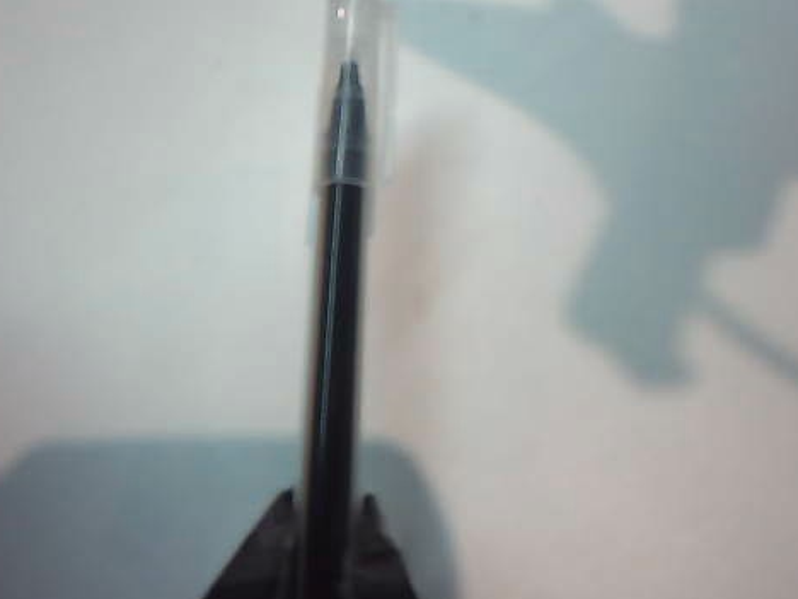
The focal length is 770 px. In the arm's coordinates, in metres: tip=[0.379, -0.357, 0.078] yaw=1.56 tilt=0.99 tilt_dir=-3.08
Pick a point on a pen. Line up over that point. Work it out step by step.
Pen: at (338, 319)
Spot straight below the gripper: (325, 527)
Gap right in the image ≈ 0.000 m
Gap up in the image ≈ 0.028 m
Image right, in the arm's axes = (cos(yaw), sin(yaw)) = (cos(1.56), sin(1.56)) = (0.011, 1.000)
Image up, in the arm's axes = (-sin(yaw), cos(yaw)) = (-1.000, 0.011)
Move = gap right * image right + gap up * image up = 0.000 * (0.011, 1.000) + 0.028 * (-1.000, 0.011) = (-0.028, 0.000) m
Target = tip + move = (0.379, -0.357) + (-0.028, 0.000) = (0.351, -0.357) m
Length of the move = sqrt((-0.028)^2 + 0.000^2) = 0.028 m
Lined up to begin with (within 0.02 m)? 0.028 >= 0.02, so no
